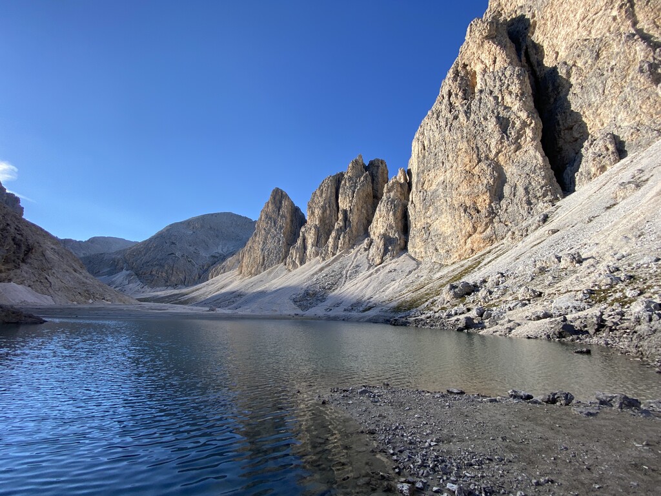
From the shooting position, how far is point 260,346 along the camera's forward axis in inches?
1735

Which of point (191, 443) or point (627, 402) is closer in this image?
point (191, 443)

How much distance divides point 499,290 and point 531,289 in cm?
911

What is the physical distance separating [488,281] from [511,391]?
181ft

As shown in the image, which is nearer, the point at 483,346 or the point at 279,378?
the point at 279,378

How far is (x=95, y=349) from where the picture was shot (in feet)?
128

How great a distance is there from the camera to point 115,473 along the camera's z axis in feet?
38.1

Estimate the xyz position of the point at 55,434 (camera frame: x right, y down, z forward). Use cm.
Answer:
(-1159, 787, 1479)

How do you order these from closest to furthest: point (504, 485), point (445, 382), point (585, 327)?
point (504, 485) → point (445, 382) → point (585, 327)

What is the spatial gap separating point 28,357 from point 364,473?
35185mm

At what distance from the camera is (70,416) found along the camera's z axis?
1709cm

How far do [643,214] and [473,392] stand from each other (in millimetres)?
52080

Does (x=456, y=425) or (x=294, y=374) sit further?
(x=294, y=374)

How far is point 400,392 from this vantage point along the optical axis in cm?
2225

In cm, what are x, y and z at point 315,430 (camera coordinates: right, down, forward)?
(-68, 820, 1580)

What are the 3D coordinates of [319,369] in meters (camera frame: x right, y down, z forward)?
(-0.92, 10.42, 30.23)

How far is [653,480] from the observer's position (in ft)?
34.6

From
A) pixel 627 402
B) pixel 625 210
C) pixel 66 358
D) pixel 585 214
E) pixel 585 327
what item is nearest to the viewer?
pixel 627 402

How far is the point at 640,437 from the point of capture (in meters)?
14.0

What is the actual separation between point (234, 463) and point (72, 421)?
9.56 metres

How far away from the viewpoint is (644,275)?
143 ft

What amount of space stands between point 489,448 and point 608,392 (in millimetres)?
12998

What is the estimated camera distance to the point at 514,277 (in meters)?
67.9
